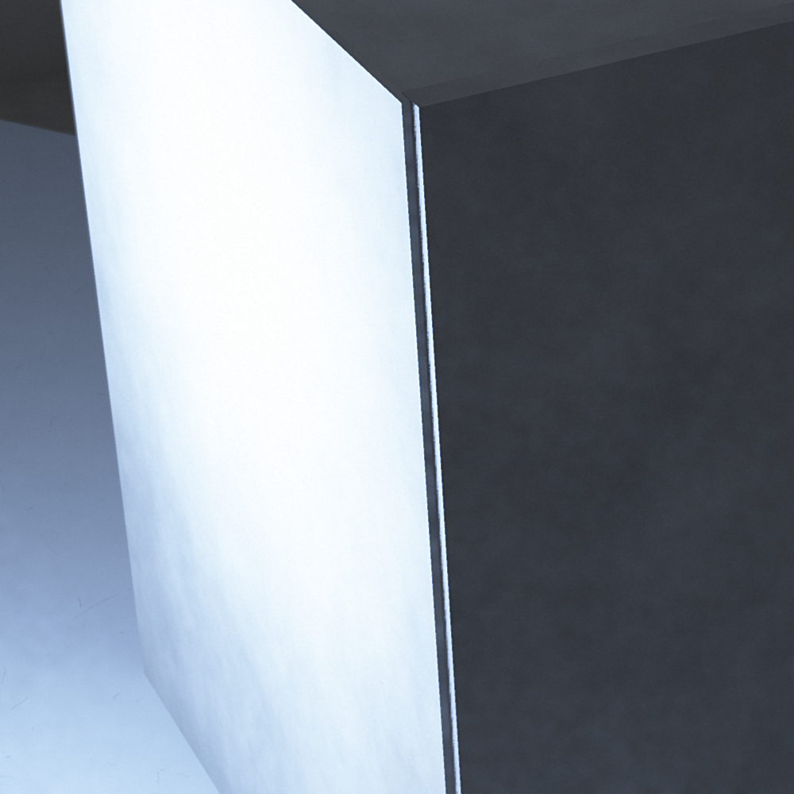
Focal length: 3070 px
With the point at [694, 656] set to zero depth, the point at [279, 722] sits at 0.2 metres.
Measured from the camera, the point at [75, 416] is 2.0 metres away.
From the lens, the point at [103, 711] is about 1.7 metres away.
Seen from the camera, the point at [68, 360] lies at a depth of 2.0 metres.
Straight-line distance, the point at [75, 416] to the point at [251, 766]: 0.5 metres.
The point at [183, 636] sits 1.6 metres from the camera.
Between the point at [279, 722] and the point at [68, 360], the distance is 0.6 metres.
